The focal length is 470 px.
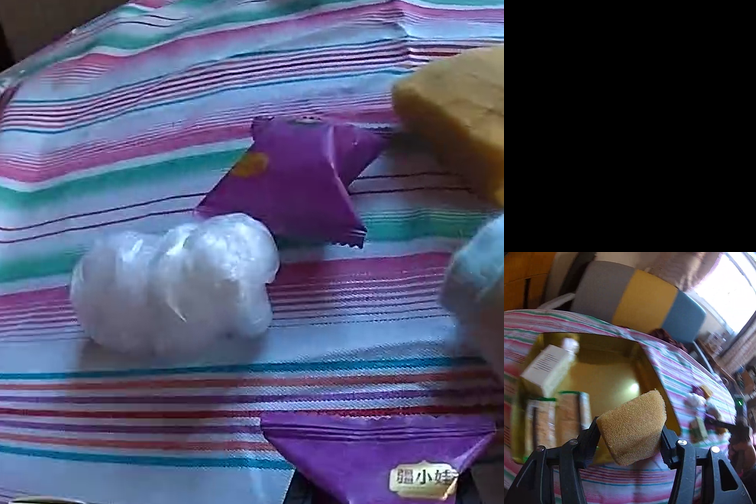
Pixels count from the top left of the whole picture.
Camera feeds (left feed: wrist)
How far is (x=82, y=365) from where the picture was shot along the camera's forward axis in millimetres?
169

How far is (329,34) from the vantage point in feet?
0.81

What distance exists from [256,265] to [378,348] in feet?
0.15

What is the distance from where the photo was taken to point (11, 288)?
0.21 m

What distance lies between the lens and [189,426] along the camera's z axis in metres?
0.14

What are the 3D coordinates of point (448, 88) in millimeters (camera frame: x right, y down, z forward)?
(68, -65, 159)

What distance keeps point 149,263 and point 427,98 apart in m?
0.11

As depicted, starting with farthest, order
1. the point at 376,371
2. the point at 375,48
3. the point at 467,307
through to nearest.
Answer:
1. the point at 375,48
2. the point at 376,371
3. the point at 467,307

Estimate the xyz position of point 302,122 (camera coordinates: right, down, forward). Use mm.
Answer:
(15, -45, 159)

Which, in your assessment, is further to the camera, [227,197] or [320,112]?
[320,112]

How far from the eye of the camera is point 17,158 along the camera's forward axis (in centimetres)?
25.8

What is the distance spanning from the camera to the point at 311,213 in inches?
5.84

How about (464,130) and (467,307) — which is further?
(464,130)

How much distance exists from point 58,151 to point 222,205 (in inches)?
6.16

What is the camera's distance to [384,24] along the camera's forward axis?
239mm

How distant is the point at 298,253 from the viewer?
168 mm

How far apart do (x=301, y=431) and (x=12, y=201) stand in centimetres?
21.6
